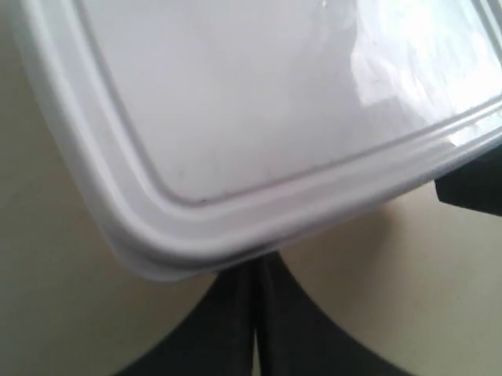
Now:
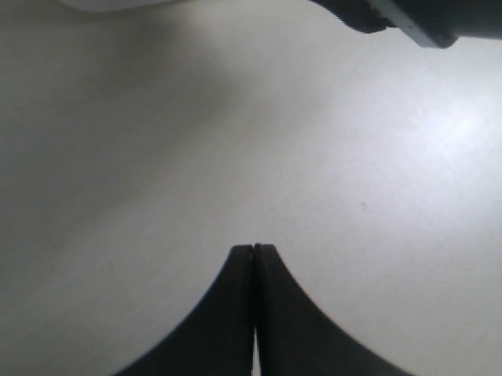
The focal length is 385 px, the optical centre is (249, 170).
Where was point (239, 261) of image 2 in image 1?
on the gripper
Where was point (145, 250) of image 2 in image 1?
out of view
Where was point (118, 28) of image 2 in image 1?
out of view
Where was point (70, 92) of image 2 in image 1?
out of view
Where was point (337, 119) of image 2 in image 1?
out of view
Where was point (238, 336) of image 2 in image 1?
on the gripper
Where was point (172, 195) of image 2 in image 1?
out of view
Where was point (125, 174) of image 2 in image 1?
out of view
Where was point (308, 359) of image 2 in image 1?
on the gripper
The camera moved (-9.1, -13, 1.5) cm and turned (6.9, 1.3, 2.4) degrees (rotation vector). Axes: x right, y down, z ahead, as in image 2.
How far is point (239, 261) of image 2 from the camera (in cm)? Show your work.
Same point in image 1: it moves with the camera, so can't triangulate
Depth by eye ~ 10.2 cm
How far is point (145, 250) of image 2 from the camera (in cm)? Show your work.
Same point in image 1: out of view, so can't triangulate
Depth by eye ~ 15.0 cm
